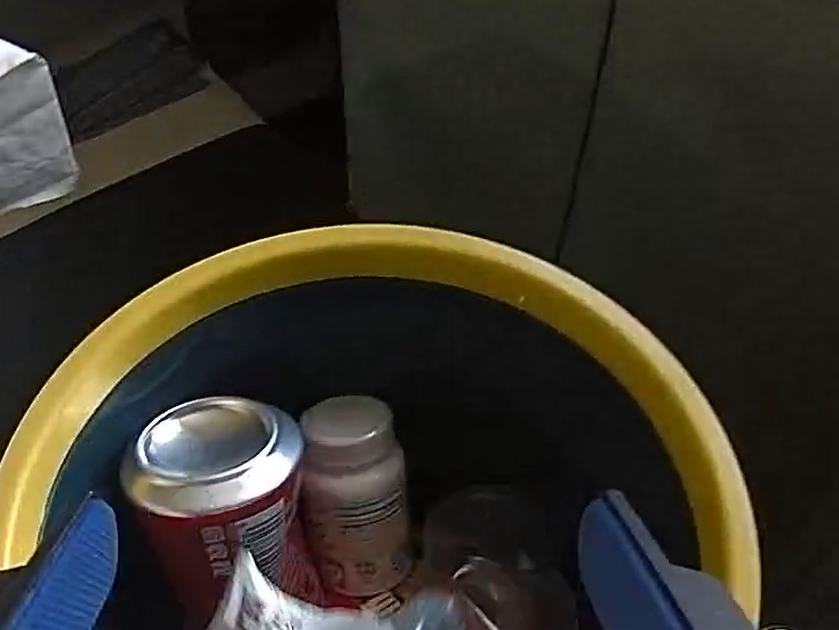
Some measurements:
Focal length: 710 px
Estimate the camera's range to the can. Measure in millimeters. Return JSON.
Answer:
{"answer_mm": 217}
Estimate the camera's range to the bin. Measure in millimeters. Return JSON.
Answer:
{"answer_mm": 257}
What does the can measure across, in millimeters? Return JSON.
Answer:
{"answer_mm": 58}
